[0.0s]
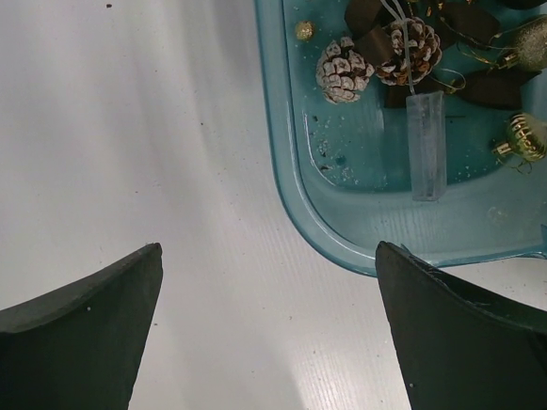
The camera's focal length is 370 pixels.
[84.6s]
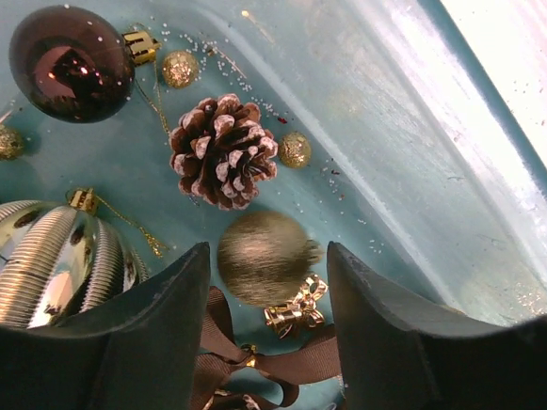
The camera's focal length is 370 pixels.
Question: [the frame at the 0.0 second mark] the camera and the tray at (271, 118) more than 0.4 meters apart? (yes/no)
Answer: No

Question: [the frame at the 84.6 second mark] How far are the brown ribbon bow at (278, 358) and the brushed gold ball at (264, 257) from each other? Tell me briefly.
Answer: Looks like 0.06 meters.

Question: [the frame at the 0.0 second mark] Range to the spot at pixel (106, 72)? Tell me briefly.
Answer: Roughly 0.25 meters from the viewpoint.

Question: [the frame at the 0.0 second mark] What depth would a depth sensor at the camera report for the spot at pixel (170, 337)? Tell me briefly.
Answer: About 0.30 meters.

